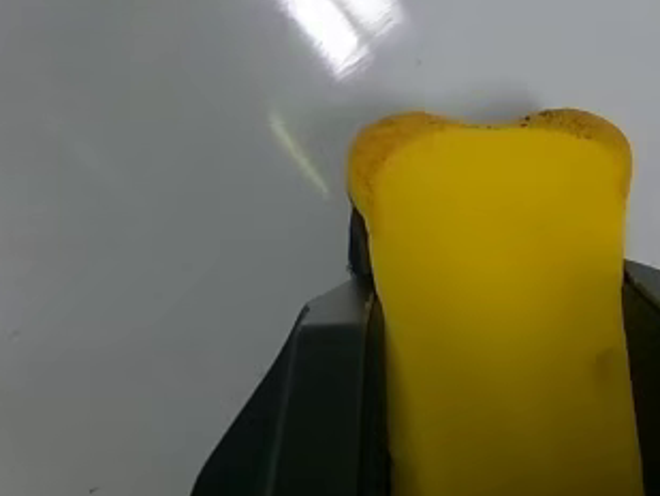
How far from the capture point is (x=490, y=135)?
9.2 cm

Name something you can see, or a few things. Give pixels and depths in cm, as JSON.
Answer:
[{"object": "yellow eraser", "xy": [500, 355], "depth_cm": 8.4}]

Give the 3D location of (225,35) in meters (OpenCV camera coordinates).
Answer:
(-0.014, -0.028, 0.114)

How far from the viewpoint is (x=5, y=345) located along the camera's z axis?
10.9 cm

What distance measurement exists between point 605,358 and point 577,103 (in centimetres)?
4.1

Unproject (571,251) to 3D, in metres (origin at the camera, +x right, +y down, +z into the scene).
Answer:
(0.026, 0.000, 0.088)

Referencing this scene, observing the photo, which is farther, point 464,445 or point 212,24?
point 212,24

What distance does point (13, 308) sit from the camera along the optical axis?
11.0cm

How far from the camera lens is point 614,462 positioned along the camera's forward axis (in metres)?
0.080

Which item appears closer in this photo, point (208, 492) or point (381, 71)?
point (208, 492)

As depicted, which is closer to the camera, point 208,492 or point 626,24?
point 208,492

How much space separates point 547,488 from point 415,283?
0.024 meters

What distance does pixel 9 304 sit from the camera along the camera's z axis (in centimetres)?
11.0

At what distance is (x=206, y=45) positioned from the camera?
11.4cm

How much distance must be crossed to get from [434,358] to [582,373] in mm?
15

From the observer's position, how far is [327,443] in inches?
2.62

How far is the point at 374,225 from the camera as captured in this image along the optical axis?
9.0 cm

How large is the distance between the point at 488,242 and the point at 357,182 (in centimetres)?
1.6
